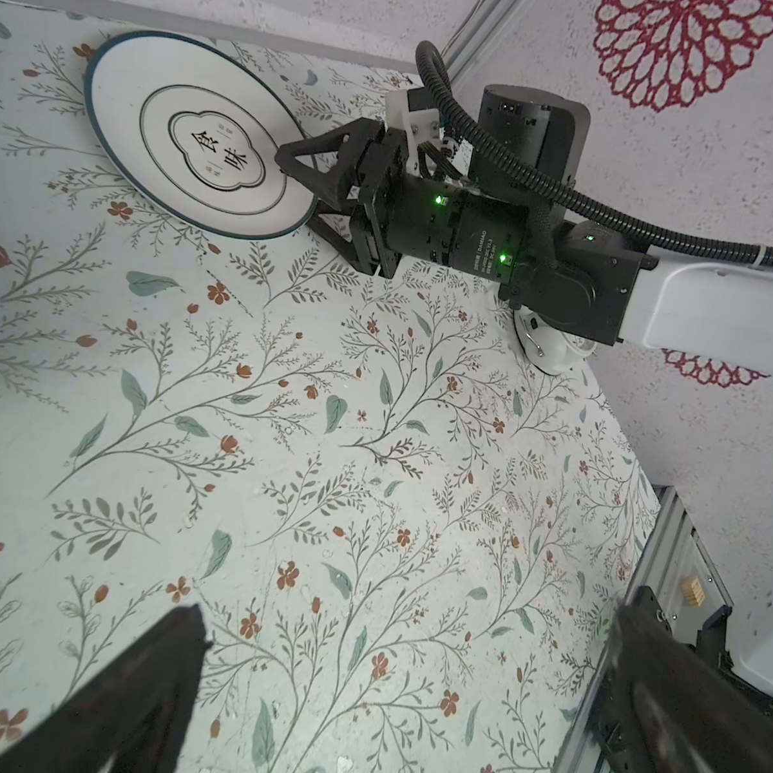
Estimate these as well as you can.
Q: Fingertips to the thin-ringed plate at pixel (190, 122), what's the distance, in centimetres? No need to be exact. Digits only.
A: 41
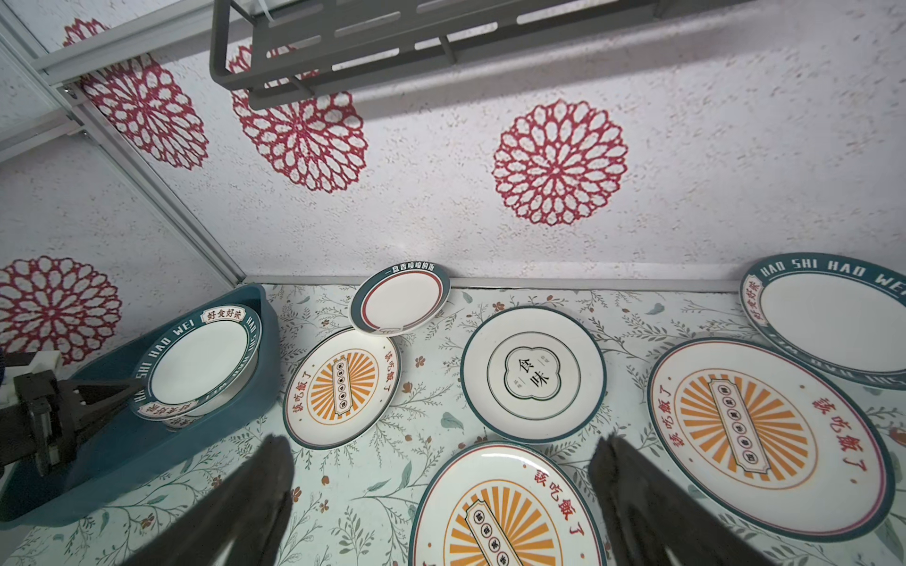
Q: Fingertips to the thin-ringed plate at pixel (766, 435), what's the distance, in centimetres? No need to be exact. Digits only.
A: 40
